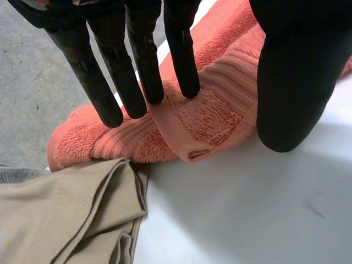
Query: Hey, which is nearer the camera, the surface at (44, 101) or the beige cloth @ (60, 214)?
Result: Going with the beige cloth @ (60, 214).
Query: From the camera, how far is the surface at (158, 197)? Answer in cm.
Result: Somewhere near 13.8 cm.
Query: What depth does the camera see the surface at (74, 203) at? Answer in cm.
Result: Close to 13.2 cm.
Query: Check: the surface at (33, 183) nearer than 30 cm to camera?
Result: Yes
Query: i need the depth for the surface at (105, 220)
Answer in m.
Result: 0.127 m from the camera.
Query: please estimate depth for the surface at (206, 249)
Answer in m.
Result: Close to 0.097 m.
